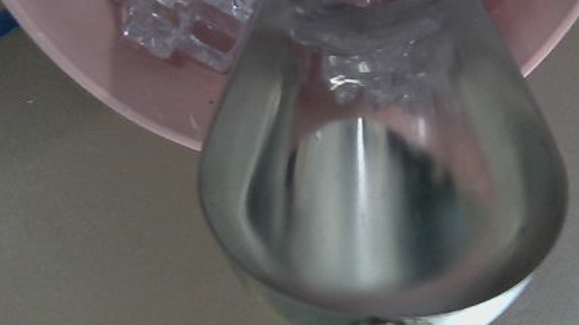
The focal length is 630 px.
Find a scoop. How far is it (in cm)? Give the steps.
Location: (383, 178)
Edge pixels: (266, 298), (559, 158)
Apparent span = sqrt((559 - 266)^2 + (298 - 158)^2) = 325 px
Physical span ≈ 7.9 cm
Distance from the camera = focal length * physical span / apparent span = 630 * 7.9 / 325 = 15.3 cm
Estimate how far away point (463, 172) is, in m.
0.153
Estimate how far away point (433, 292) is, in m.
0.137
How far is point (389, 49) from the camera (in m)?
0.172
